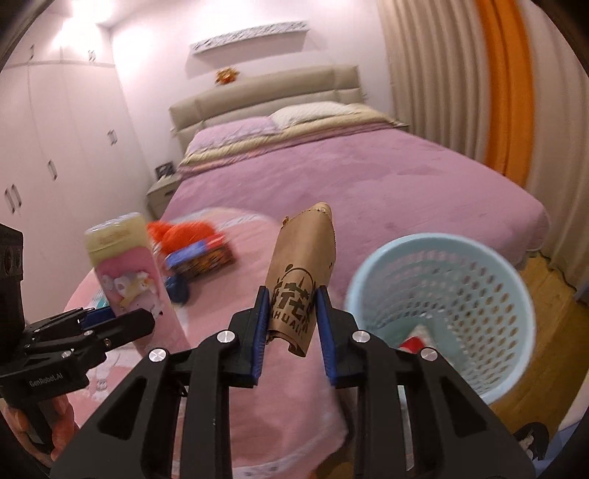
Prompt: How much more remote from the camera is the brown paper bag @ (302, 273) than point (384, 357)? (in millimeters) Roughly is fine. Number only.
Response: 53

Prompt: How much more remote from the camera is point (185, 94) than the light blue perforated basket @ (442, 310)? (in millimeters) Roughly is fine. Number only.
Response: 1367

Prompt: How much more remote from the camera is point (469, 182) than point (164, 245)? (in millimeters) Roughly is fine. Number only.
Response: 426

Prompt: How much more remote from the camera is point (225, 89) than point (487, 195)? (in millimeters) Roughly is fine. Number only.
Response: 1042

